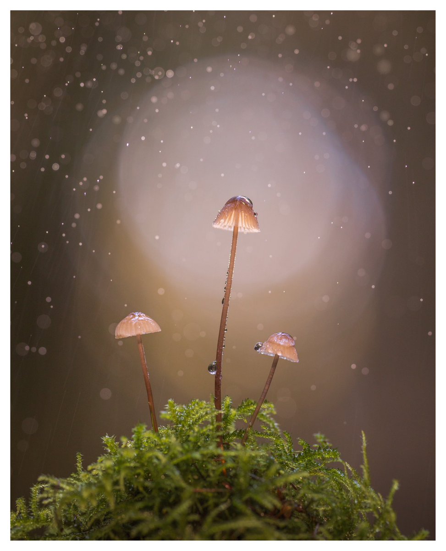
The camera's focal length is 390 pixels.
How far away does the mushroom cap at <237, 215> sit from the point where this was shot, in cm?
7.4 cm
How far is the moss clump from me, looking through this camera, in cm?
5.5 cm
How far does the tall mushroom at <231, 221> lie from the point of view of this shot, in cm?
7.6 cm
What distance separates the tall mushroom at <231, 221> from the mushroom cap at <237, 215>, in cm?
0.2 cm
